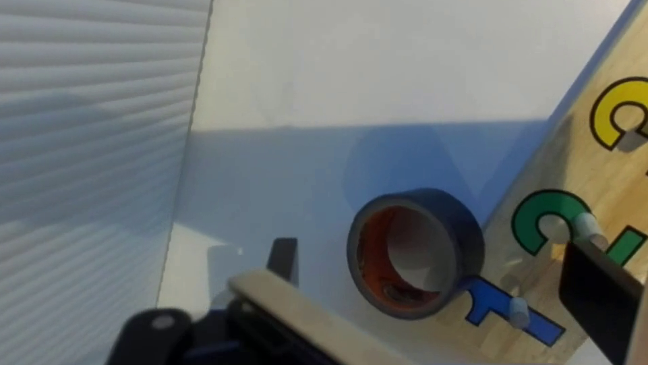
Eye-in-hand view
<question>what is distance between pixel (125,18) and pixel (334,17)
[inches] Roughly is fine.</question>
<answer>3</answer>
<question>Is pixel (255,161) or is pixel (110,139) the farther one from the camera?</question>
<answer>pixel (255,161)</answer>
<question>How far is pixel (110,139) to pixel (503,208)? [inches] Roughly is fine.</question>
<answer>6</answer>
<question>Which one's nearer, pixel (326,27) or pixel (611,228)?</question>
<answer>pixel (611,228)</answer>
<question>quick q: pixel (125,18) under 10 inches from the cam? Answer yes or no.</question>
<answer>Yes</answer>
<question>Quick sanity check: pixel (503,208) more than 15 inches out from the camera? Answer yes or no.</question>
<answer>No</answer>
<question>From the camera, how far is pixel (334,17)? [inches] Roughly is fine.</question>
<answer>8</answer>
